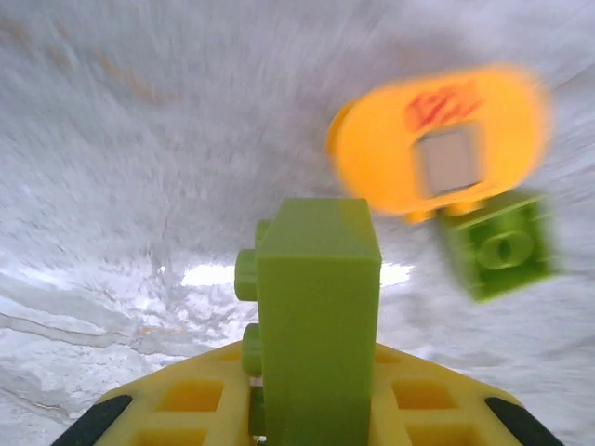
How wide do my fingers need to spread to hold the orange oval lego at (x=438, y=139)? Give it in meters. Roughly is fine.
around 0.04 m
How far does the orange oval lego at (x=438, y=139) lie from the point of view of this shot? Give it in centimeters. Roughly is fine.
around 11 cm
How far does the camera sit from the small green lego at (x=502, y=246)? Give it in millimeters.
around 129 mm
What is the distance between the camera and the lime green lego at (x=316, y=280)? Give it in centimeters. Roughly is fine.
around 5 cm
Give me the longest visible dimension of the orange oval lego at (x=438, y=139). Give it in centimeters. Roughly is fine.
around 6 cm
